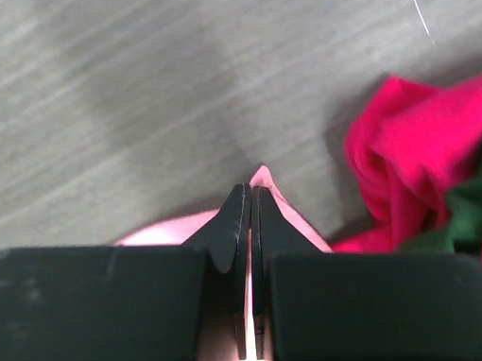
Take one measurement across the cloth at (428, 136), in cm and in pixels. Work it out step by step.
Actual size ~ 4.4 cm
Edges: (378, 92), (472, 174)
Size in the image = sqrt((472 - 378)**2 + (174 - 92)**2) = 125 px
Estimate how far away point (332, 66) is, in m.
0.143
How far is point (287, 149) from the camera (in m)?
0.151
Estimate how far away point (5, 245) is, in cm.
16.2
